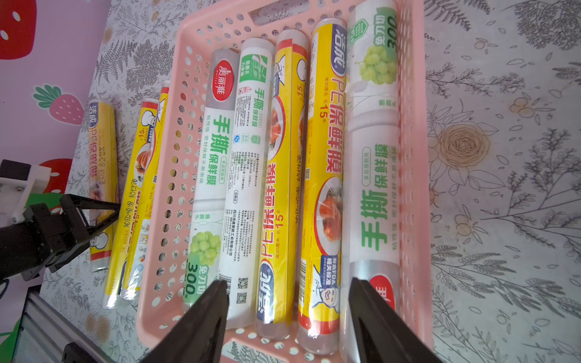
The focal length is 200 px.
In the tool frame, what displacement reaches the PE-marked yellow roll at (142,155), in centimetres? left: 23.0cm, then down: 2.5cm, then forward: 23.7cm
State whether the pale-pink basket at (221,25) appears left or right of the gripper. left
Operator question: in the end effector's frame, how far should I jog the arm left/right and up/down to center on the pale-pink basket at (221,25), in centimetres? left: 8.0cm, then up: 13.1cm
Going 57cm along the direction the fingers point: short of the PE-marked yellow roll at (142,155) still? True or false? false
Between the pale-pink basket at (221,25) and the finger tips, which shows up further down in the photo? the finger tips
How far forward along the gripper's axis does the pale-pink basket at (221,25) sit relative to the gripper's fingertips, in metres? about 0.228m
